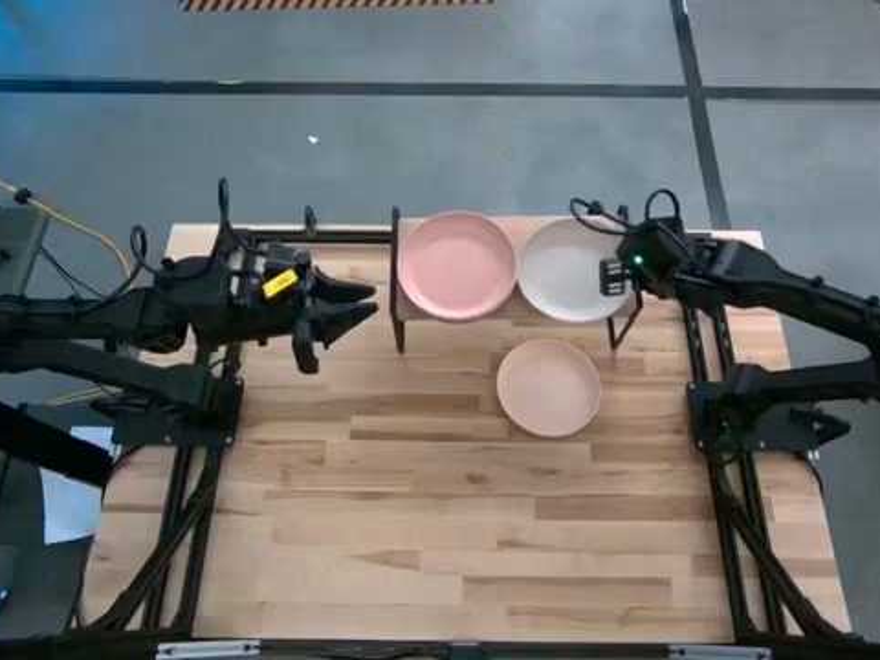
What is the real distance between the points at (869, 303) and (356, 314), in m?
0.596
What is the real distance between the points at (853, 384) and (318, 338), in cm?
67.9
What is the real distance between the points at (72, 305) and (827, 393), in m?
0.970
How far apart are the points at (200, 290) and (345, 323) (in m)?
0.167
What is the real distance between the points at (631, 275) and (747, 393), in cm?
25.2
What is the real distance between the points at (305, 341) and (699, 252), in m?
0.508
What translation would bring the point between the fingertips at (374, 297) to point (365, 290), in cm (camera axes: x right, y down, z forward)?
-1.2, -1.0, 0.8
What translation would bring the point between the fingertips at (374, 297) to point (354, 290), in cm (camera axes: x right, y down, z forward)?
-2.6, -0.9, 0.7
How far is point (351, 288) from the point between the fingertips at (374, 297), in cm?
3.3
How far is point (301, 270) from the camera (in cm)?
75.9
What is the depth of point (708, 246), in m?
0.768
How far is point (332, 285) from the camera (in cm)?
71.7
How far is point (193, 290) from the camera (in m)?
0.596
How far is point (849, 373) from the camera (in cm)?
76.3
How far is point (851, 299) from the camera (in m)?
0.677
